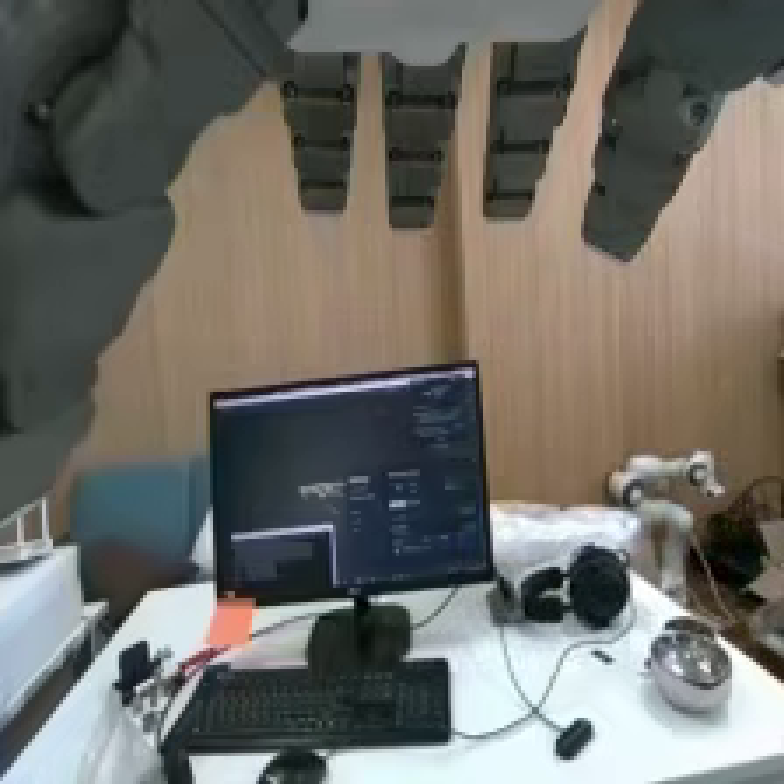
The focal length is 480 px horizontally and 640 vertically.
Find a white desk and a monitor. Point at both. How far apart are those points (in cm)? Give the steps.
White desk: pixel (498, 754), depth: about 67.3 cm
Monitor: pixel (351, 481), depth: about 94.4 cm
Gap in the image plane: about 34.4 cm
Depth gap = 94.4 - 67.3 = 27.1 cm
Distance = sqrt(gap in the image plane^2 + depth gap^2) = sqrt(34.4^2 + 27.1^2) = 43.8 cm
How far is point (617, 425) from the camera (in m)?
2.66
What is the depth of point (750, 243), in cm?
285.6
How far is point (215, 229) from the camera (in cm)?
255.1
